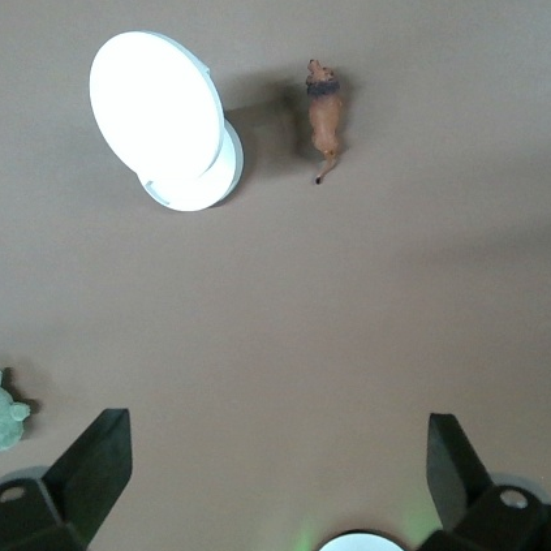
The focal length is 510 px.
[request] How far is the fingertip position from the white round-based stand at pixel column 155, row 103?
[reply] Distance is 293 millimeters.
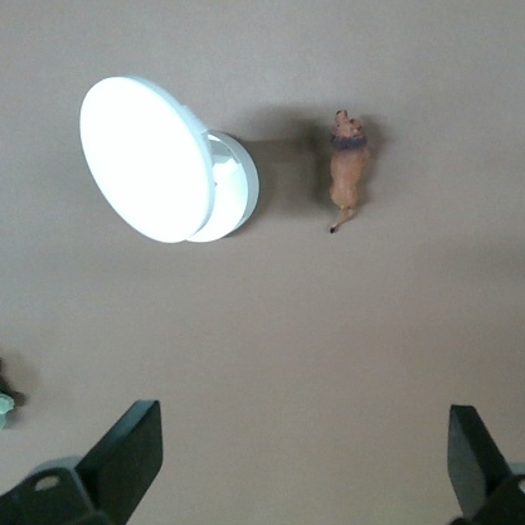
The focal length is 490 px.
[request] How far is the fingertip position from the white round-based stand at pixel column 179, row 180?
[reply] Distance is 209 millimeters.
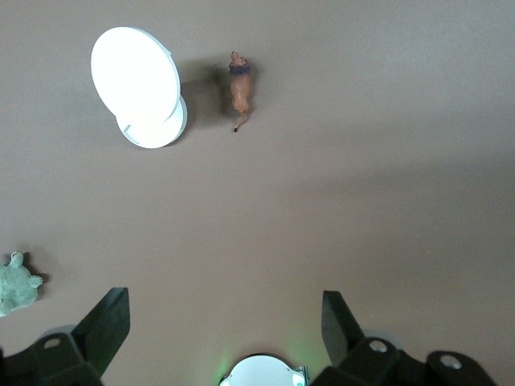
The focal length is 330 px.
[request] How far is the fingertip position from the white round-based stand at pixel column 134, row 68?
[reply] Distance is 312 millimeters.
